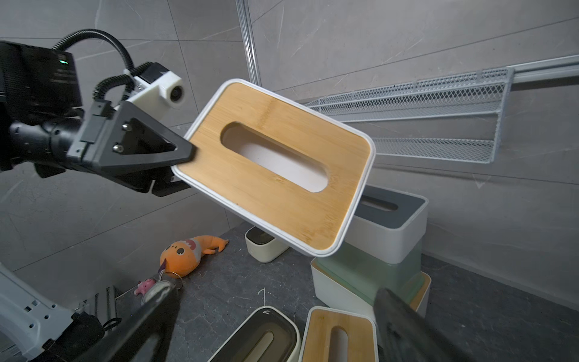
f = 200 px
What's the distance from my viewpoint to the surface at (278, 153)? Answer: about 8.4 in
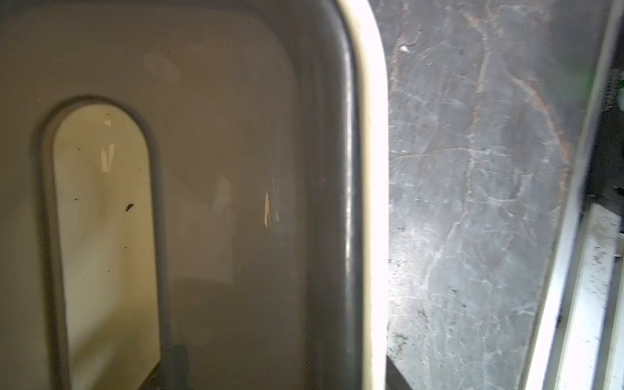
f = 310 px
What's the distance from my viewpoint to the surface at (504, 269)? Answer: about 9.3 in
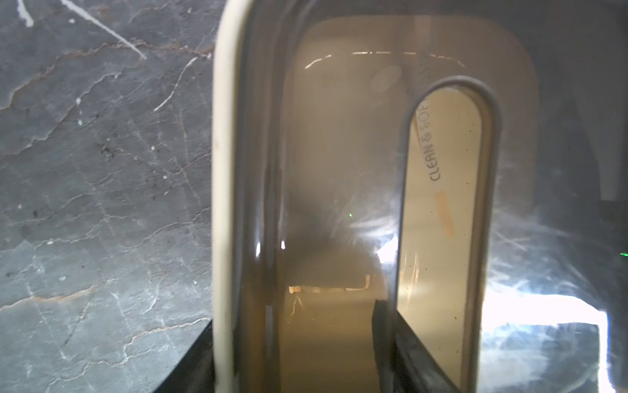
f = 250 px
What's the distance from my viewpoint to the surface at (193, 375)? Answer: about 2.6 in
